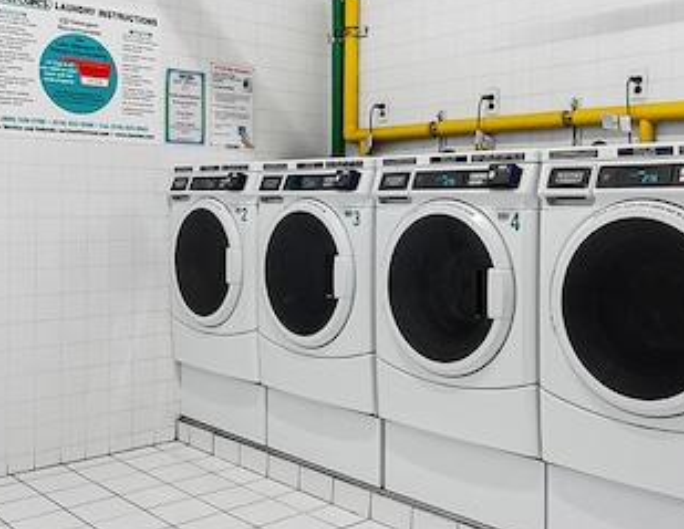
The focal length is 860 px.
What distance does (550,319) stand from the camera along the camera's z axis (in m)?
2.34

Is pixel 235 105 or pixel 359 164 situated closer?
pixel 359 164

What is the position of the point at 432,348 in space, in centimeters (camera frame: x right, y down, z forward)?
(29, 27, 272)

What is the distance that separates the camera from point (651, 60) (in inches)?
125

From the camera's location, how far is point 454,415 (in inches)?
105

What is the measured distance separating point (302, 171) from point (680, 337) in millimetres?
1723

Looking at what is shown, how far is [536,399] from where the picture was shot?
2.43 meters

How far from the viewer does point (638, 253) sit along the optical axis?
212cm

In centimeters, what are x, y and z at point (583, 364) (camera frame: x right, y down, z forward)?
(65, 27, 224)

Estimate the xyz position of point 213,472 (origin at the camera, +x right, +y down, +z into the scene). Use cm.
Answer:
(-52, 87, 371)

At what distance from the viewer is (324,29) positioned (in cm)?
472

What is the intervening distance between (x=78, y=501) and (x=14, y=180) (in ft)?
4.34

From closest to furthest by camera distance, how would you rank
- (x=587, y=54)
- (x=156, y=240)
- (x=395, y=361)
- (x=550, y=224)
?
(x=550, y=224) → (x=395, y=361) → (x=587, y=54) → (x=156, y=240)

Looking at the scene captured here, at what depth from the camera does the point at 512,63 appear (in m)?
3.73

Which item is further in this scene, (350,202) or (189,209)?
(189,209)

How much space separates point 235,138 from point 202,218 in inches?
27.7

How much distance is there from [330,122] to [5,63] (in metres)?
1.63

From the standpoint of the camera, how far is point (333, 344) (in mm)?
3143

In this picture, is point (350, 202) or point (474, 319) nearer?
point (474, 319)

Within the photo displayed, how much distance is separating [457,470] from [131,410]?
1872 mm

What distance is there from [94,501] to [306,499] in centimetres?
79

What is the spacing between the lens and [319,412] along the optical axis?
3.31m

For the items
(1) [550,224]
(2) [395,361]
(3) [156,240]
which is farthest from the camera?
(3) [156,240]
